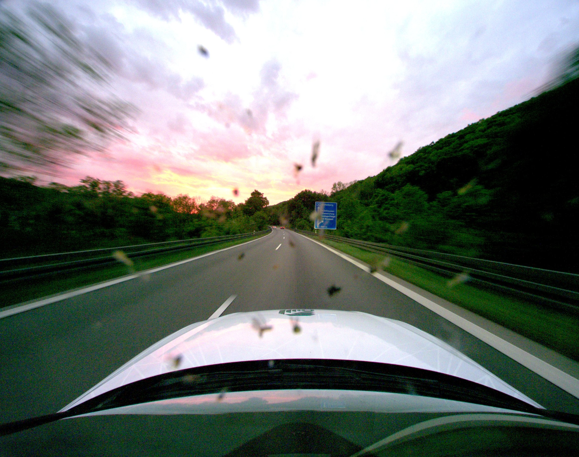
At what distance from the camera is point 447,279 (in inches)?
207

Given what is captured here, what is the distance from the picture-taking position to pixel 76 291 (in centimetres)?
544

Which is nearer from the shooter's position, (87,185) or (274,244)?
(274,244)

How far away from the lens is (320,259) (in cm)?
1075

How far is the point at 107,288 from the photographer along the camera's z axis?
5818 mm

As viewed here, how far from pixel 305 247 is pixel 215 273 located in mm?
11033

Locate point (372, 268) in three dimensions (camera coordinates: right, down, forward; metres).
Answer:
(3.02, 1.57, 8.33)

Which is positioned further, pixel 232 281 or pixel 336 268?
pixel 336 268

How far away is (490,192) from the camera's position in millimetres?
10130

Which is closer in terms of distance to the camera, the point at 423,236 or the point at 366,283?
the point at 366,283

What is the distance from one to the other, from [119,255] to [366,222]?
25933 mm

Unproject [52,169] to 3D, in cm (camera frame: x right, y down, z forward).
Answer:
(-1407, -336, 1266)

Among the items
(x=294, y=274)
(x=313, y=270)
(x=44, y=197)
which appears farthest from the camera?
(x=44, y=197)

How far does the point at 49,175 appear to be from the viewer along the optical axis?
41.1 ft

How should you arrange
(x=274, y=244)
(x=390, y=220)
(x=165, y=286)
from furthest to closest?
(x=390, y=220), (x=274, y=244), (x=165, y=286)

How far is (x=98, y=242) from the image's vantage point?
1201 centimetres

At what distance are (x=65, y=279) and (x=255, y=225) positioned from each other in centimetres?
5319

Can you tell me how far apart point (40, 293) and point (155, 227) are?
46.3 ft

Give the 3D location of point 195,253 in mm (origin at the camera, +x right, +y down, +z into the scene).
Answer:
(-5939, 1553, 13083)

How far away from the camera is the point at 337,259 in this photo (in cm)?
1057

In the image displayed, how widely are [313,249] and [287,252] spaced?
2674 millimetres

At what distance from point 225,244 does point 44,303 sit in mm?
14505

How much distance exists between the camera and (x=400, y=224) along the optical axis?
3348cm
